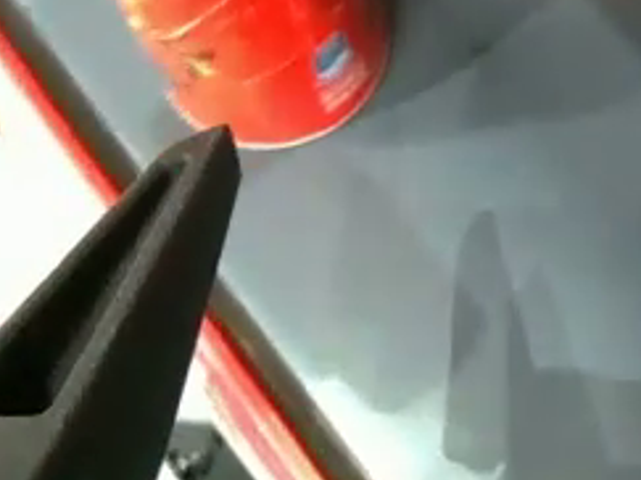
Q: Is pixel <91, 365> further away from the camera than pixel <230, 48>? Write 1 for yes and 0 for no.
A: 0
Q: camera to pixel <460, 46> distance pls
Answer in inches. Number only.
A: 11.0
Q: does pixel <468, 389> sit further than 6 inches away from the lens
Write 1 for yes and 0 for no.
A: 1
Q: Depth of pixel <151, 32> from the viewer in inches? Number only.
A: 8.4
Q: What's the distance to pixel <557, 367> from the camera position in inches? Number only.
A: 9.6
